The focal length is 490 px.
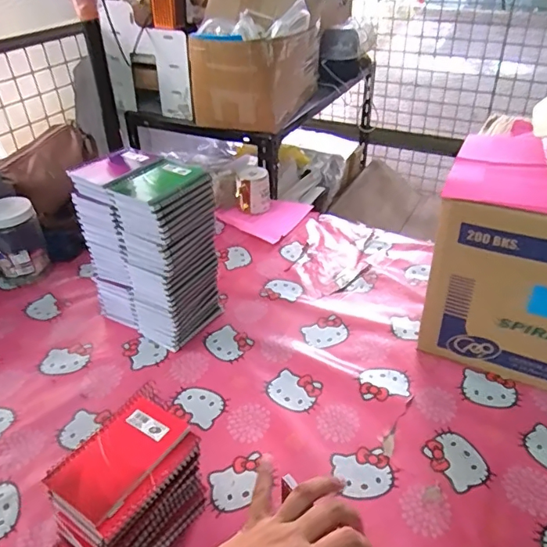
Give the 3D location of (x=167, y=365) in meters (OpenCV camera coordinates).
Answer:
(-0.176, 0.152, 0.821)

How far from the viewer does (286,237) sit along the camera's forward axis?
1.121m

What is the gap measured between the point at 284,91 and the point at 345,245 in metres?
0.472

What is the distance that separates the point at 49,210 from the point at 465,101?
1.433 metres

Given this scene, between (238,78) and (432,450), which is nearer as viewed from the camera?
(432,450)

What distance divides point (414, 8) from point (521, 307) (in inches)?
53.09

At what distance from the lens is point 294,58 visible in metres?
1.240

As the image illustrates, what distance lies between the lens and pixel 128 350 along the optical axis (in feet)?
2.774

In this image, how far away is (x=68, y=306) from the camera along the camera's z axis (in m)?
0.960

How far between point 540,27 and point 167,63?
116.1 cm

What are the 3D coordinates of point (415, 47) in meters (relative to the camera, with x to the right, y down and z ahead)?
(0.501, -0.795, 1.736)

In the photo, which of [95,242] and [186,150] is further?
[186,150]

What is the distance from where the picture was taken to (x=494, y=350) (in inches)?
29.55

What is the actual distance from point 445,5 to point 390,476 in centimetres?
155.7

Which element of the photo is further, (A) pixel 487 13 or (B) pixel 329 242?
(A) pixel 487 13

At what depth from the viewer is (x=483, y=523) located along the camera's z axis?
1.928 feet

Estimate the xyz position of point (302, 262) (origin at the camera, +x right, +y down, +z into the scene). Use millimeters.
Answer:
(62, -23, 1054)

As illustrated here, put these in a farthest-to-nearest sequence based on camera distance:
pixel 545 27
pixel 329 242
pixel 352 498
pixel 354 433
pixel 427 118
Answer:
1. pixel 427 118
2. pixel 545 27
3. pixel 329 242
4. pixel 354 433
5. pixel 352 498

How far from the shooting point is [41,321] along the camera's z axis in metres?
0.925

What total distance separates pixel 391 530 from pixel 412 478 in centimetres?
8.0

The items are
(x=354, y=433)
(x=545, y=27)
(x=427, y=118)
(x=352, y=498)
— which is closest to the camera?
(x=352, y=498)

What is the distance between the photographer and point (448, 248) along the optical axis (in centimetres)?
69.0

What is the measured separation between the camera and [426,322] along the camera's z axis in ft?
2.644
